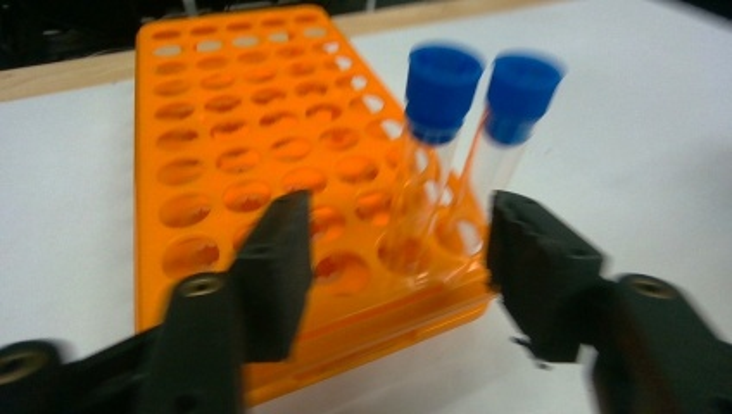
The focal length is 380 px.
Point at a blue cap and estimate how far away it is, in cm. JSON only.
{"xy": [446, 69], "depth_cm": 8.0}
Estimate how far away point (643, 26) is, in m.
0.402
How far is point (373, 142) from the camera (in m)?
0.170
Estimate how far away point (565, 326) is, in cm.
7.3
